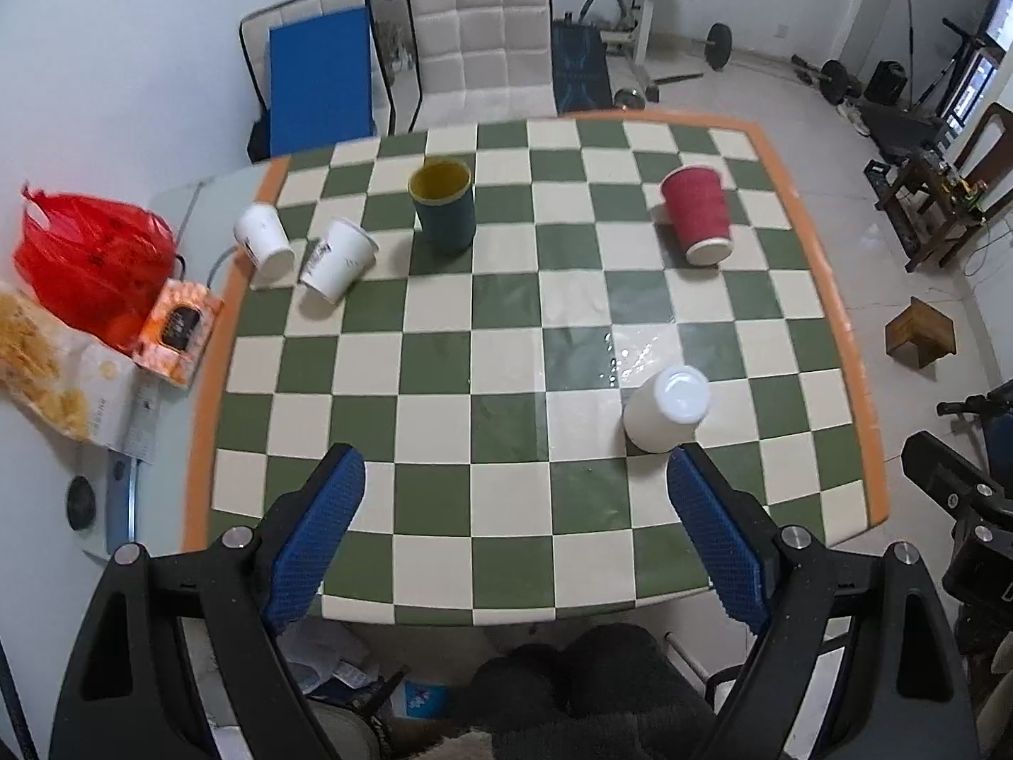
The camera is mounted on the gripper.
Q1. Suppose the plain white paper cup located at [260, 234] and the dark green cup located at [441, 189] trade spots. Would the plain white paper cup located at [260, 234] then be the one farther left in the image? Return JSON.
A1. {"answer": "no"}

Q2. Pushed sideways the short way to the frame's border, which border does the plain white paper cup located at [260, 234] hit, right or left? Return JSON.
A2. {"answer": "left"}

